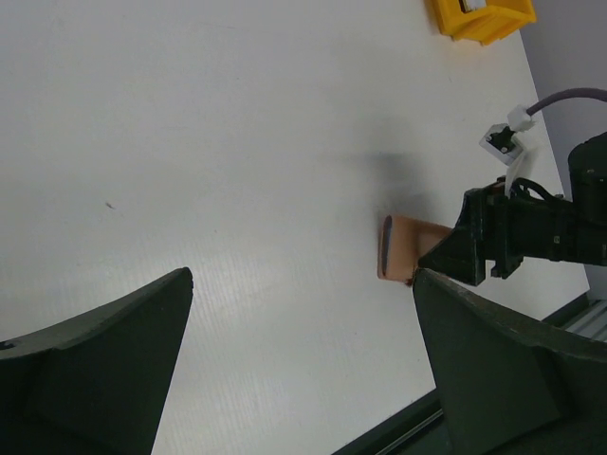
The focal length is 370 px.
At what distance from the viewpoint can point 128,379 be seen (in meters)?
0.096

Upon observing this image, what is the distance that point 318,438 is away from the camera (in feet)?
1.172

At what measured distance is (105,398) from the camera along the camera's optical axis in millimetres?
85

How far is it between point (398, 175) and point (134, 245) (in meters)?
0.327

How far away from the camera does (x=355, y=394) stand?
0.389 metres

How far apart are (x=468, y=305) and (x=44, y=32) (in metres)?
0.355

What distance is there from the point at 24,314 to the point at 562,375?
305 millimetres

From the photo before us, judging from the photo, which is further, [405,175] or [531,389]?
[405,175]

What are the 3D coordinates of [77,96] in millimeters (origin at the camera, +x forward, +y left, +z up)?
(291, 181, 109)

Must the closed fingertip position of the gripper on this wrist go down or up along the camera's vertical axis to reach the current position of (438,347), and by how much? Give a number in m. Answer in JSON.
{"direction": "down", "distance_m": 0.020}

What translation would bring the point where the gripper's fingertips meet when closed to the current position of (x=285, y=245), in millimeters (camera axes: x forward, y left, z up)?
(223, 19, 5)

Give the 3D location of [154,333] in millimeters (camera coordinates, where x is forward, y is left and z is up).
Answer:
(111, 46, -30)

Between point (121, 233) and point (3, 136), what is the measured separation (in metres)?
0.103

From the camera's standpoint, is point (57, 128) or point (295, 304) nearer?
point (57, 128)

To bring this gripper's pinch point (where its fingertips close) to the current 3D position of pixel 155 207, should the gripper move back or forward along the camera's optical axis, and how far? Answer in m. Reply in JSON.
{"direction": "forward", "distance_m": 0.161}

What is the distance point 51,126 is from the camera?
27.8 centimetres

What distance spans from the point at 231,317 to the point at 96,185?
15.5 centimetres

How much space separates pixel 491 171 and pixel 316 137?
0.346 m

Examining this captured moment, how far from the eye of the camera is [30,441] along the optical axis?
0.066 meters

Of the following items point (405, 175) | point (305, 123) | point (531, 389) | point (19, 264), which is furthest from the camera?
point (405, 175)

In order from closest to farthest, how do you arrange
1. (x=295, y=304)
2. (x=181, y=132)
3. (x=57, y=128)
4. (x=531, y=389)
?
(x=531, y=389), (x=57, y=128), (x=181, y=132), (x=295, y=304)

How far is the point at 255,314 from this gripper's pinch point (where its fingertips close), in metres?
0.207

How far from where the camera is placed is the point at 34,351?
6.8 centimetres

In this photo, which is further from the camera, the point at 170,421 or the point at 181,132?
the point at 181,132

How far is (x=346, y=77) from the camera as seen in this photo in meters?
0.457

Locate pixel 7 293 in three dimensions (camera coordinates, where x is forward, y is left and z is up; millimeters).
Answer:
(249, 203, -41)

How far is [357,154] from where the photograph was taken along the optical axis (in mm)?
445
